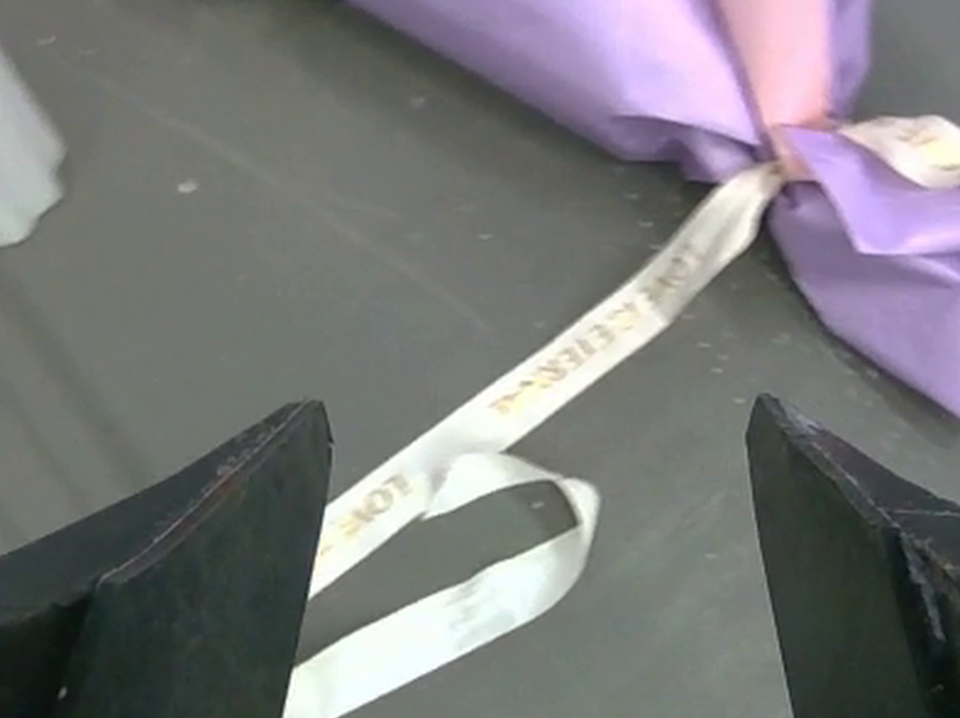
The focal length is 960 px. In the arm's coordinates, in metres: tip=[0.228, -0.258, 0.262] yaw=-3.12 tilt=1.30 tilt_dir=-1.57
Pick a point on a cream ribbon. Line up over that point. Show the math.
Cream ribbon: pixel (453, 465)
Spot straight below the gripper: (486, 610)
Offset right in the image ≈ -0.016 m
Offset up in the image ≈ 0.057 m
Image right, in the arm's axes = (cos(yaw), sin(yaw)) = (cos(-3.12), sin(-3.12)) = (-1.000, -0.022)
Image up, in the arm's axes = (-sin(yaw), cos(yaw)) = (0.022, -1.000)
Move = offset right × image right + offset up × image up = -0.016 × (-1.000, -0.022) + 0.057 × (0.022, -1.000) = (0.017, -0.057) m
New position = tip + move = (0.228, -0.258) + (0.017, -0.057) = (0.245, -0.315) m
Distance to move = √(0.017² + (-0.057)²) = 0.059 m
Lined up before the move (within 0.02 m)? 0.059 ≥ 0.02, so no
